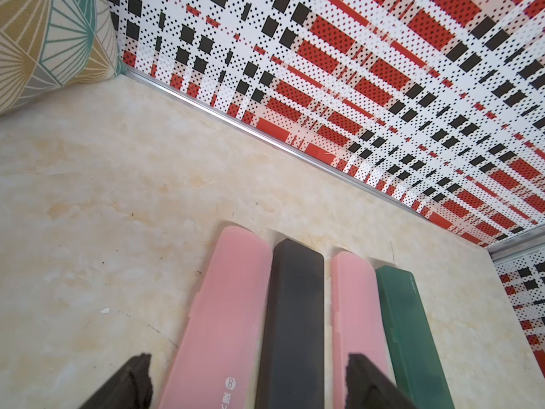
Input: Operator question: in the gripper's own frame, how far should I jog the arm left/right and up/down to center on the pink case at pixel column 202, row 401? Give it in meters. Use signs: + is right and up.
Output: [-0.041, -0.161]
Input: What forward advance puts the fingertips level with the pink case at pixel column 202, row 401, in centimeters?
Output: 8.3
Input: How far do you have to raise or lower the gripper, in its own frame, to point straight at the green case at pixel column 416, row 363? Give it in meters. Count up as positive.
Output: -0.231
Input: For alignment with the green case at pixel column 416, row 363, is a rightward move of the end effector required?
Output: Yes
